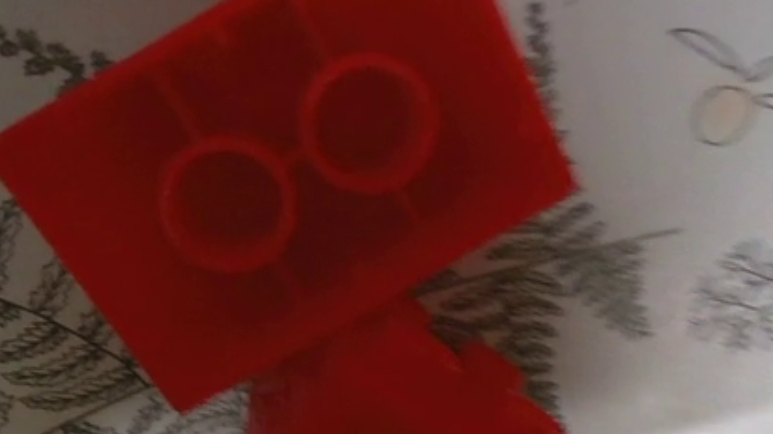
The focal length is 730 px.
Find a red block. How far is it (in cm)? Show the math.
Location: (339, 131)
Edges: (82, 284), (508, 30)
Size in pixels = √((508 - 82)² + (284 - 30)²) = 496 px
Physical size ≈ 4.7 cm
Distance from the camera = focal length · physical size / size in pixels = 730 · 4.7 / 496 = 6.9 cm
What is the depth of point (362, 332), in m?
0.077
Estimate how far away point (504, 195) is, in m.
0.074
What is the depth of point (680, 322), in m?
0.109
